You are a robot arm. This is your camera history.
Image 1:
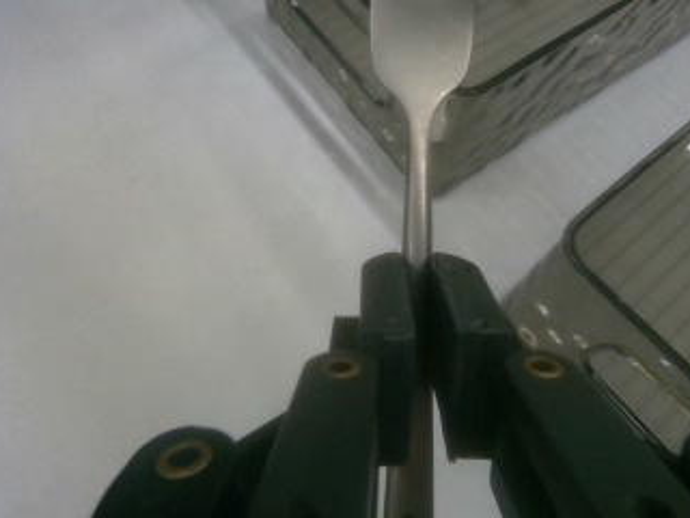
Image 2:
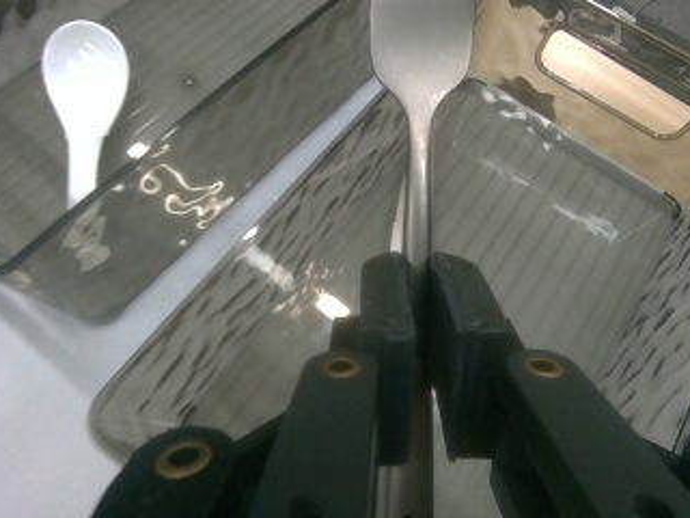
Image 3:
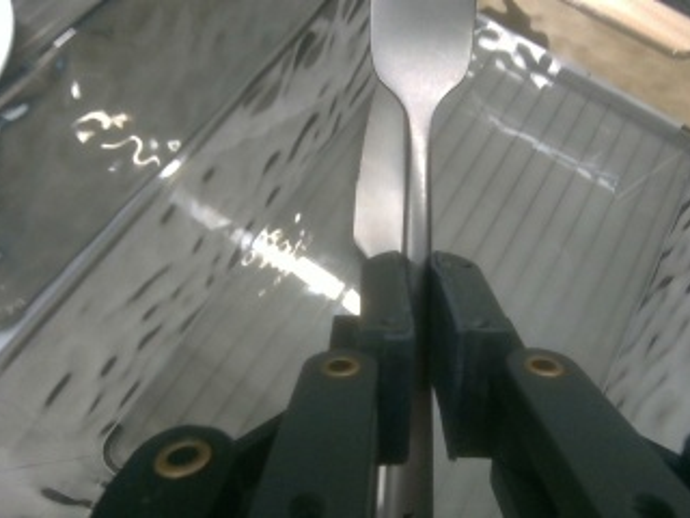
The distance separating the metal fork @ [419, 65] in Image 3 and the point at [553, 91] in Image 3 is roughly 16.1cm.
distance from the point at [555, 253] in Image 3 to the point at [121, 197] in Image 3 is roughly 17.9cm
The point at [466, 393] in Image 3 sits 6.9cm from the camera.
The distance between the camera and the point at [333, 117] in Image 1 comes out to 24.0cm.
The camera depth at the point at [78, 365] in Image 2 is 21.9cm.
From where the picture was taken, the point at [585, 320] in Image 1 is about 14.3cm away.
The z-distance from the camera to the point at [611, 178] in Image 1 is 22.6cm.
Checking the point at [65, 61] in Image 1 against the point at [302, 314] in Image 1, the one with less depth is the point at [302, 314] in Image 1.
